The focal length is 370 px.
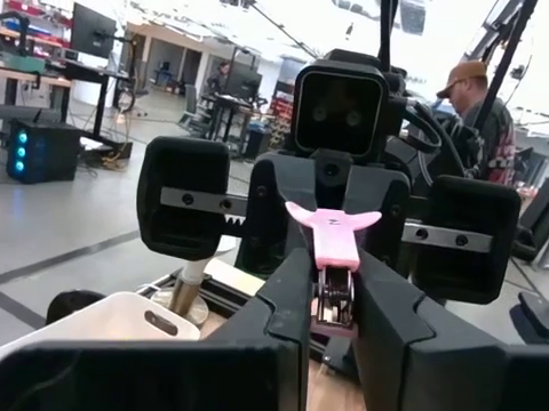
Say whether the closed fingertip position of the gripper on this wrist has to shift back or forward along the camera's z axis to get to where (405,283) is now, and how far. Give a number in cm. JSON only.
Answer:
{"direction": "back", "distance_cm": 2.9}

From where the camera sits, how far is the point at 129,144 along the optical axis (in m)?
4.32

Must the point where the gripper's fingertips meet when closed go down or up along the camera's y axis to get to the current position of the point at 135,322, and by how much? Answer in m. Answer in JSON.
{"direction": "down", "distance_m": 0.143}

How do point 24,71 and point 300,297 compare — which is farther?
point 24,71

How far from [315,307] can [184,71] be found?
229.49 inches

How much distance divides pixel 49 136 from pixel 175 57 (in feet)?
9.06

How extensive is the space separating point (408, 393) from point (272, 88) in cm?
555.2

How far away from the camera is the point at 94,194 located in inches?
131.85

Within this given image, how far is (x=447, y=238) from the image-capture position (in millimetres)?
184

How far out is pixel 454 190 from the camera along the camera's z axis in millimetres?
183

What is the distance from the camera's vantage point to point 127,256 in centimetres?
250.8

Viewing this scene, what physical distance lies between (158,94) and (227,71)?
1.09m

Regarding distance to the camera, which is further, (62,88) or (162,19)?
(162,19)

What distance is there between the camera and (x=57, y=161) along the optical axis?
327.9cm

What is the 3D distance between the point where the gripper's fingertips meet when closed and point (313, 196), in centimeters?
5.8

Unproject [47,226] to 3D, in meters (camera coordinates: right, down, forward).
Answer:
(-1.552, 0.145, 2.596)

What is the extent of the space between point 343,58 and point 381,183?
95 millimetres

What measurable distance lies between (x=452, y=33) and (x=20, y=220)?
4979 millimetres

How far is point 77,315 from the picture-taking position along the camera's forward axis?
457 millimetres

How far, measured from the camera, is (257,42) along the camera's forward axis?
520.2 cm

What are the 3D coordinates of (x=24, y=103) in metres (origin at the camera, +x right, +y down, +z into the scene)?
(-2.279, -0.936, 3.477)

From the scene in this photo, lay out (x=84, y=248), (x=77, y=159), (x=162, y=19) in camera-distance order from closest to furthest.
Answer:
(x=84, y=248) → (x=77, y=159) → (x=162, y=19)

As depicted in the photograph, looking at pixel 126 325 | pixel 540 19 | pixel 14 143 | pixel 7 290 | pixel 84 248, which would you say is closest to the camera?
pixel 126 325

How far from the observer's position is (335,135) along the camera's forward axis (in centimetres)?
20.5

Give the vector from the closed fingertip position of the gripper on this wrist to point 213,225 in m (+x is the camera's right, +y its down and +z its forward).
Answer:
(-0.048, -0.009, 0.093)

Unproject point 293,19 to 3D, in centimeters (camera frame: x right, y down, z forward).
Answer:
(26.2, -253.2, 503.8)

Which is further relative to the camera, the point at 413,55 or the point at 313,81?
the point at 413,55
